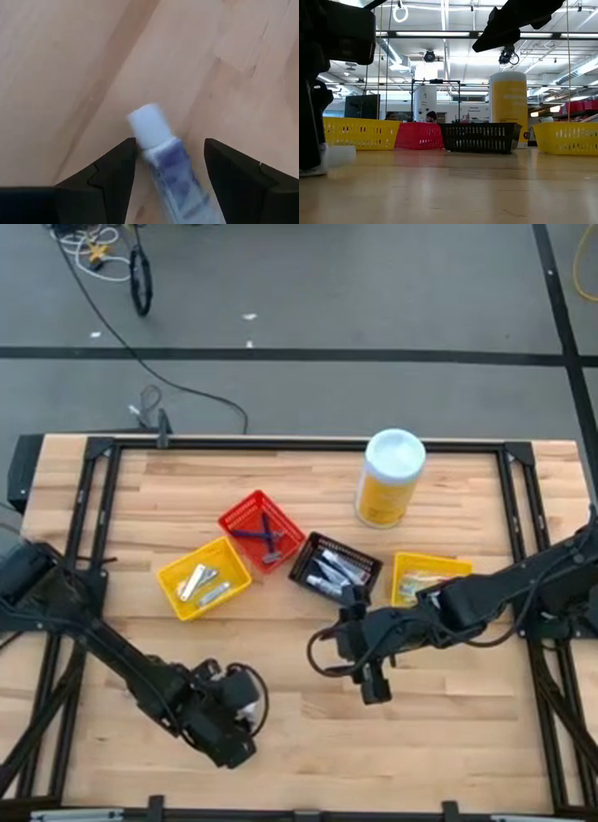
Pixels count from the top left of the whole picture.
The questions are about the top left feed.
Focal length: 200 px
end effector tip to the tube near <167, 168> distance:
0.5 in
